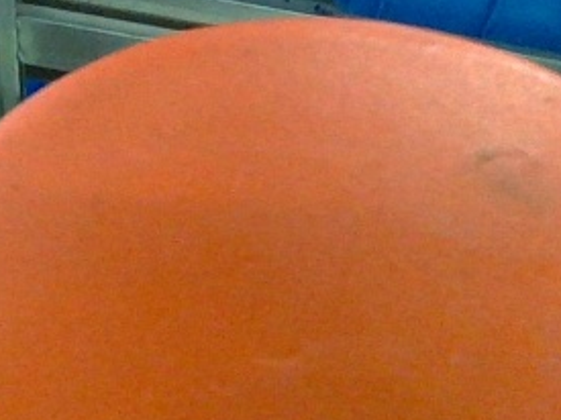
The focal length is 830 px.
(1) Say the depth of the surface at x=464, y=19. Answer in a sentence.
Solution: In this image, the depth of the surface at x=464, y=19 is roughly 77.8 cm.
(2) Please identify which of the surface at x=472, y=23 and the surface at x=270, y=68 is nearest the camera. Answer in a sentence.
Solution: Of the surface at x=472, y=23 and the surface at x=270, y=68, the lower depth value goes to the surface at x=270, y=68.
(3) what's the real distance the surface at x=417, y=296 to the surface at x=270, y=68
Answer in a sentence.
Solution: A string stretched from the surface at x=417, y=296 to the surface at x=270, y=68 would measure 2.8 cm.
(4) Give me the range from the camera to the orange round-ended capacitor located at x=341, y=372. Answer in a sentence.
Solution: The orange round-ended capacitor located at x=341, y=372 has a depth from the camera of 6.5 cm.
(5) The surface at x=472, y=23 and the orange round-ended capacitor located at x=341, y=372: distance? Answer in a sentence.
Solution: As the crow flies, the surface at x=472, y=23 to the orange round-ended capacitor located at x=341, y=372 is 75.8 cm.
(6) How far is the surface at x=417, y=296 from where the picture was taken? Answer in a sentence.
Solution: The surface at x=417, y=296 has a depth from the camera of 6.9 cm.
(7) Distance from camera to the surface at x=474, y=400: does it exceed 4 cm?
Solution: yes
